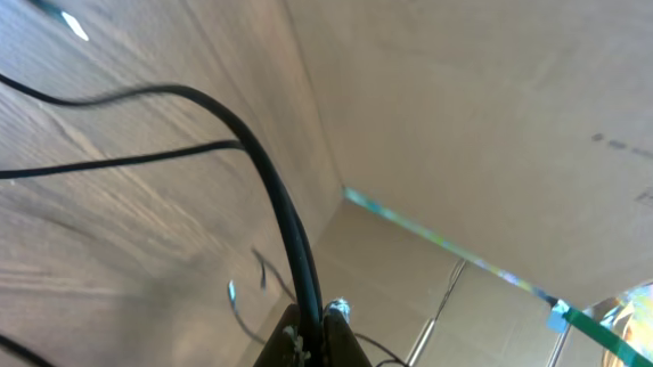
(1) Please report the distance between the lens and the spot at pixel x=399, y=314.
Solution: ~111.3cm
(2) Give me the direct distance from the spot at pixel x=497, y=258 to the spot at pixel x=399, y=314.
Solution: ~32.7cm
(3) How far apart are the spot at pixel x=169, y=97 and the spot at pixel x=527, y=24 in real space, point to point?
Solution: ~47.1cm
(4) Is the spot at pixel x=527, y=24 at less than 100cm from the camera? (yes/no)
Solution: yes
